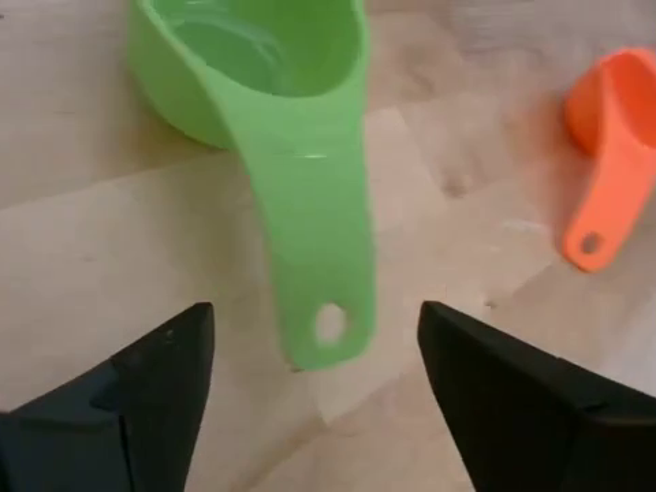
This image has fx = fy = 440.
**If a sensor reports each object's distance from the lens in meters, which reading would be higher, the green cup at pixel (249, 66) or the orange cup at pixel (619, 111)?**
The orange cup

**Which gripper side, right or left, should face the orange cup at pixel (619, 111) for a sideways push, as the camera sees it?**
Right

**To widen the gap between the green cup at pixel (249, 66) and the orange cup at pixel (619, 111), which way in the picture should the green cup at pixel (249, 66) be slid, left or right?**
Left

